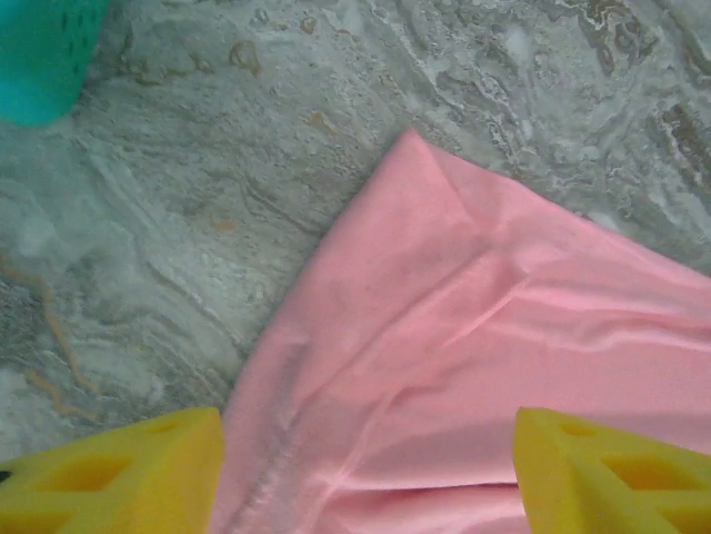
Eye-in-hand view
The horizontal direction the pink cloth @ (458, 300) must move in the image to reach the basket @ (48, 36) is left.
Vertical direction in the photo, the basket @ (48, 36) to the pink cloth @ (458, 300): down.
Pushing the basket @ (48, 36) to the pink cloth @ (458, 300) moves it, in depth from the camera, farther
